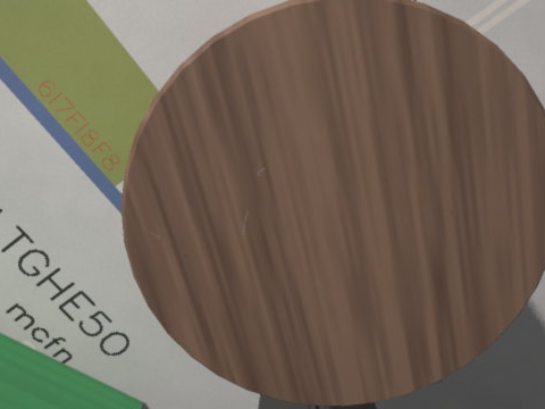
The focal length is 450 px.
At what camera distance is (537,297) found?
0.146m

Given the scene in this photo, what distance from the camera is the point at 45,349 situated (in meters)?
0.155

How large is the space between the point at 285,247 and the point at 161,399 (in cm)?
13.3

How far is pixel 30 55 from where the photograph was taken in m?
0.124

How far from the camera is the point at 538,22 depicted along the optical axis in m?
0.120

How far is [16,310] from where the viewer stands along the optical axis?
150mm

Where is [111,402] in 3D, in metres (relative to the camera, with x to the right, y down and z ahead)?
(-0.054, 0.067, 0.153)

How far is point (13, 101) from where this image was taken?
0.128m

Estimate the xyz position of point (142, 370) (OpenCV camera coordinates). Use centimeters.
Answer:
(-4.5, 5.8, 15.7)

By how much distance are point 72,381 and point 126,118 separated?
0.294 feet

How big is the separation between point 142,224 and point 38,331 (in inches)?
4.99

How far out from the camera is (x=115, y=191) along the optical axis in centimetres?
13.6

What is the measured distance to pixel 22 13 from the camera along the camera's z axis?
0.121 m
